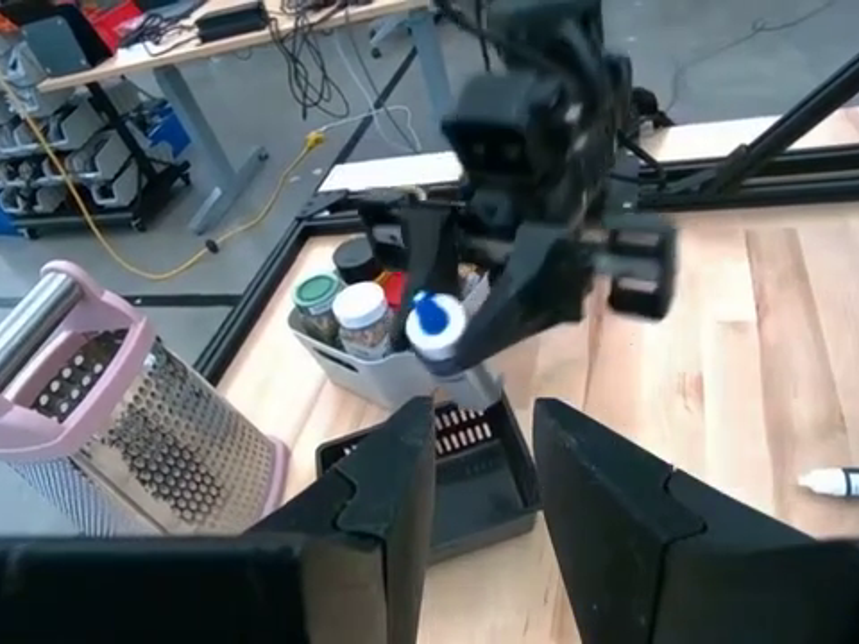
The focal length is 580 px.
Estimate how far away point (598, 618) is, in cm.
7.6
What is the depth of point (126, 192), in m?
2.77
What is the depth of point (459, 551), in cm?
41.0
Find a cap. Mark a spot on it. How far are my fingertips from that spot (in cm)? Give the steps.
Where the fingertips would meet: at (487, 428), depth ~ 11.0 cm
Cap: at (360, 303), depth ~ 48.0 cm
Ahead = object depth - fingertip depth = 48.0 - 11.0 = 37.0 cm
Right of the fingertips ~ -7.1 cm
Down from the fingertips ~ -3.9 cm
Distance = sqrt(ahead**2 + right**2 + down**2) = sqrt(37.0**2 + (-7.1)**2 + (-3.9)**2) = 37.9 cm
